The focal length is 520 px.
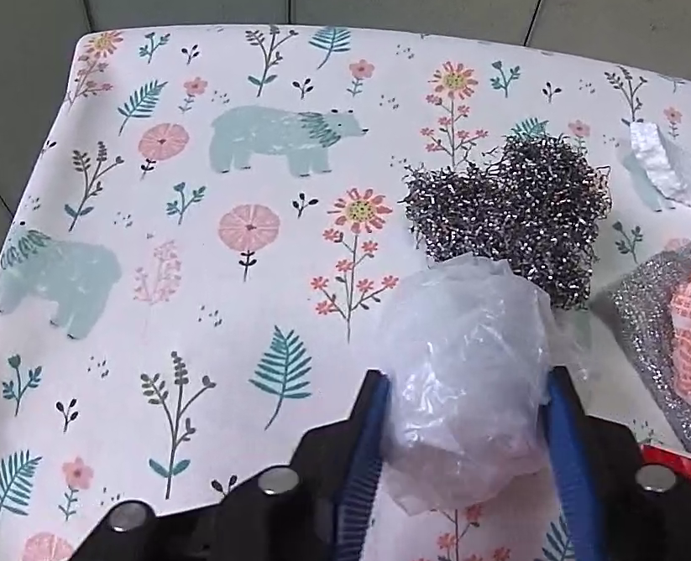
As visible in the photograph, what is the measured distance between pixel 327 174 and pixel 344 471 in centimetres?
13.5

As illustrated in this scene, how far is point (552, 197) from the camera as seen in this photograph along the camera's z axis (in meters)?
0.153

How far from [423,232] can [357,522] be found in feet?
0.307

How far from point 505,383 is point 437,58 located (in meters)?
0.175

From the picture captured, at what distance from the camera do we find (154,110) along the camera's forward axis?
21.6 cm

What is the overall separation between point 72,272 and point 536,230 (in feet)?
0.540

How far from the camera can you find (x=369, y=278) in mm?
179

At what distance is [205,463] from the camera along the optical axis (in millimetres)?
148

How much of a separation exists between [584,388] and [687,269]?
2.76 inches

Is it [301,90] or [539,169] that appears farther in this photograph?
[301,90]

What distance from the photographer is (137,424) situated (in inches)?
6.00

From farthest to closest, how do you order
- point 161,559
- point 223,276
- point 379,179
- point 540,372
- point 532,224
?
point 379,179 → point 223,276 → point 532,224 → point 540,372 → point 161,559

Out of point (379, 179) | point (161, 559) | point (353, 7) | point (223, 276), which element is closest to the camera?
point (161, 559)

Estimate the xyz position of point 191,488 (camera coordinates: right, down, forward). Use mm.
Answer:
(-49, 62, 144)

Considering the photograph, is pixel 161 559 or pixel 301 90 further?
pixel 301 90

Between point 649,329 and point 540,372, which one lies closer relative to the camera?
point 540,372

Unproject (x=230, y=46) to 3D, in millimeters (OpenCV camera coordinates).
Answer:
(-60, -109, 226)

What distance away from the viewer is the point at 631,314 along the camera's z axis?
15.7 centimetres

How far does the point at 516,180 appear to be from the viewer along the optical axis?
0.508ft

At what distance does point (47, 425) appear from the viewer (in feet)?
0.487

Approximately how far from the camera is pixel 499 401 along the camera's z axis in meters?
0.102

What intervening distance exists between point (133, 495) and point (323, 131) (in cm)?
15.6

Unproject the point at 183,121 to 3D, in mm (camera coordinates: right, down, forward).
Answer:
(-74, -68, 214)
